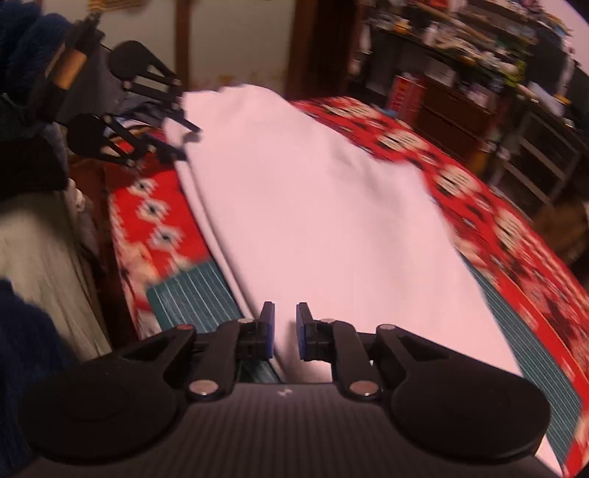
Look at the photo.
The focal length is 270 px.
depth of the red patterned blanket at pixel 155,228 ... 24 centimeters
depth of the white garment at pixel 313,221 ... 25 centimeters
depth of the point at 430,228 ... 26 centimeters
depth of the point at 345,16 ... 158 centimeters
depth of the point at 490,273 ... 27 centimeters
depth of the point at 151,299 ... 19 centimeters
